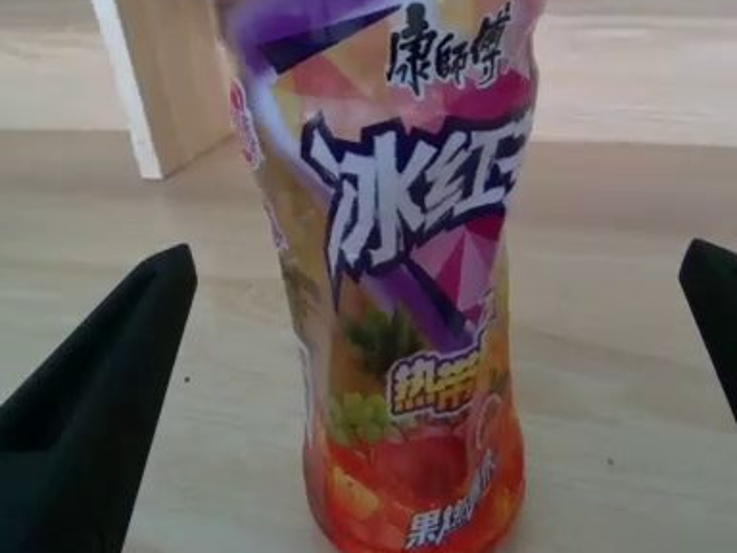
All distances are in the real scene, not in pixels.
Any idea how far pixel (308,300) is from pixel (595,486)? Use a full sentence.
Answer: As the crow flies, pixel (308,300) to pixel (595,486) is 10.7 cm.
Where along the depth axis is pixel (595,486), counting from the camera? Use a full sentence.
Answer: From the look of it, pixel (595,486) is 17.8 cm from the camera.
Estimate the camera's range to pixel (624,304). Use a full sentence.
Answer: The estimated depth of pixel (624,304) from the camera is 25.0 cm.
